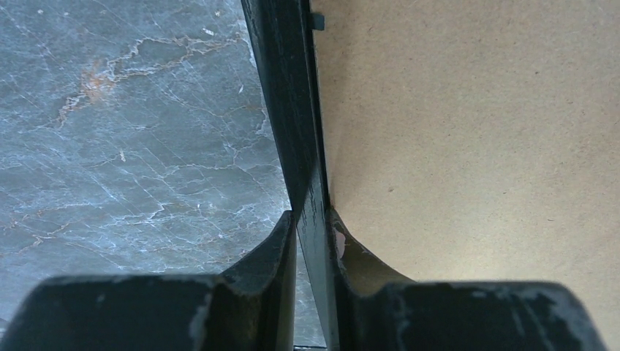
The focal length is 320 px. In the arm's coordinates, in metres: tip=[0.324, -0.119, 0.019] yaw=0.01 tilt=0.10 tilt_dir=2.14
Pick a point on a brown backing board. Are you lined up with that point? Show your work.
Brown backing board: at (470, 85)
Where the gripper would land: (311, 210)
Gap right in the image: about 0.052 m
Gap up in the image: about 0.068 m
Image right, in the arm's axes = (cos(yaw), sin(yaw)) = (cos(0.01), sin(0.01)) = (1.000, 0.010)
Image up, in the arm's axes = (-sin(yaw), cos(yaw)) = (-0.010, 1.000)
Move = gap right * image right + gap up * image up = 0.052 * (1.000, 0.010) + 0.068 * (-0.010, 1.000) = (0.051, 0.069) m
New position = tip + move = (0.324, -0.119) + (0.051, 0.069) = (0.375, -0.050) m
Distance to move = sqrt(0.051^2 + 0.069^2) = 0.086 m
Lined up (within 0.02 m)? 0.086 >= 0.02, so no
